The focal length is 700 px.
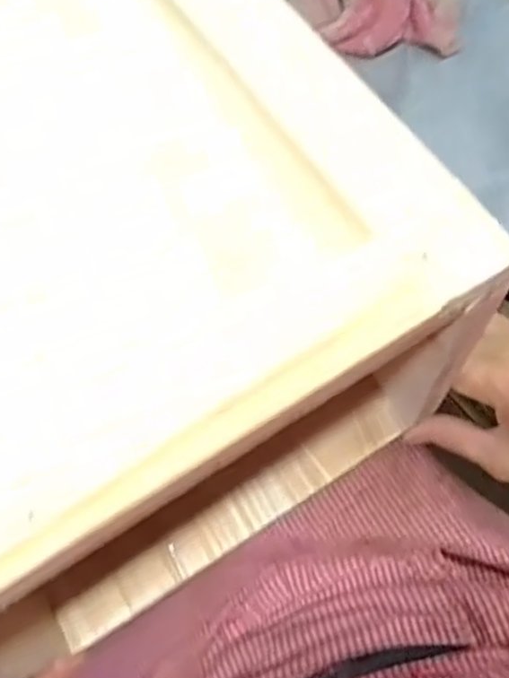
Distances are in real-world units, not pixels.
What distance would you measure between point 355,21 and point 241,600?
1.355 feet

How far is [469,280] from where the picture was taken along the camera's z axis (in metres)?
0.184

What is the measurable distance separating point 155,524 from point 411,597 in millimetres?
155

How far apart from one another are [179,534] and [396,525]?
5.17 inches

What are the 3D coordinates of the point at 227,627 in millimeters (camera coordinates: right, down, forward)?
(-16, 195, 497)

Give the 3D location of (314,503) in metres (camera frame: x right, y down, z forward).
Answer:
(0.039, 0.103, 0.448)

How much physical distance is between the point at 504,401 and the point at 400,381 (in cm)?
6.9

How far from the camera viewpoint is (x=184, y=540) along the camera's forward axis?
1.337 feet

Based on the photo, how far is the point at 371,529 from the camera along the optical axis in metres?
0.437

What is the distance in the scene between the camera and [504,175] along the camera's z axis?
0.458 m

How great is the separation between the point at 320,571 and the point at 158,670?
153mm

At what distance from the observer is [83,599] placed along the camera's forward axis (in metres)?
0.410

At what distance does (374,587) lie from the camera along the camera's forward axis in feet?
1.437

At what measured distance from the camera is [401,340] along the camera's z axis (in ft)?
0.608

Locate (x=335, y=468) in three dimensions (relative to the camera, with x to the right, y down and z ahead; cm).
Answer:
(4.8, 7.5, 41.0)

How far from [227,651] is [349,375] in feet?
1.172

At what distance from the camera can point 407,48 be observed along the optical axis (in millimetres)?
488

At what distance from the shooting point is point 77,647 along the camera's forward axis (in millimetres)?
402
